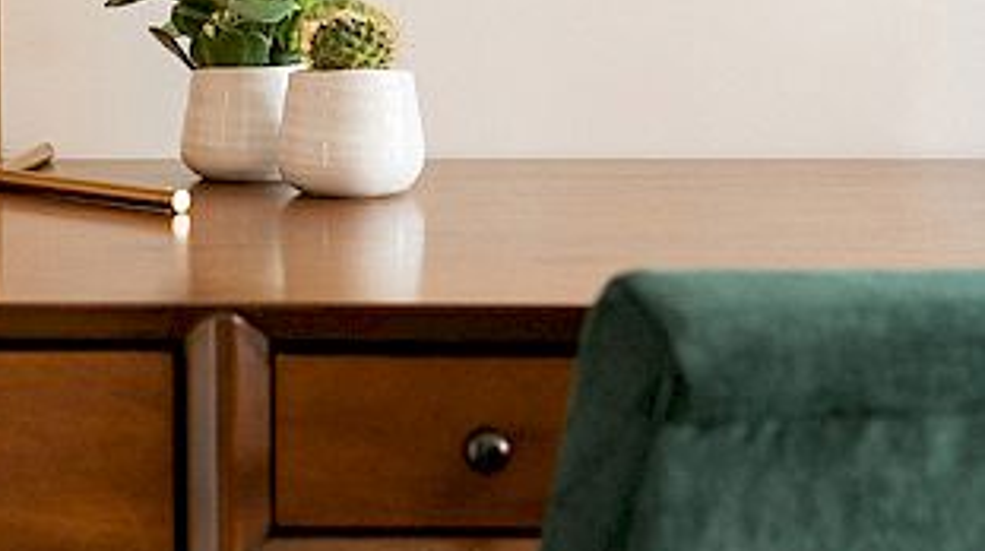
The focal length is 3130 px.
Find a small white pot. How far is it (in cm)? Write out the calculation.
Position in the image: (353, 134)
Opposite edges: (283, 134), (422, 131)
Apparent size = sqrt((422 - 283)^2 + (134 - 131)^2) = 139 px
True size ≈ 8.1 cm
Distance from the camera = focal length * true size / apparent size = 3130 * 8.1 / 139 = 182.4 cm
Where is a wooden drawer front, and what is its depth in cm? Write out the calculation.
Position in the image: (413, 438)
Opposite edges: (277, 444), (559, 435)
Apparent size = sqrt((559 - 277)^2 + (444 - 435)^2) = 282 px
True size ≈ 13.9 cm
Distance from the camera = focal length * true size / apparent size = 3130 * 13.9 / 282 = 154.3 cm
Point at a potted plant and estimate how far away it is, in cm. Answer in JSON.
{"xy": [242, 23], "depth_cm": 190.0}
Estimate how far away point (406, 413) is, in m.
1.547
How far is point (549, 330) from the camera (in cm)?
153.0
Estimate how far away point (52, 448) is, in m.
1.543
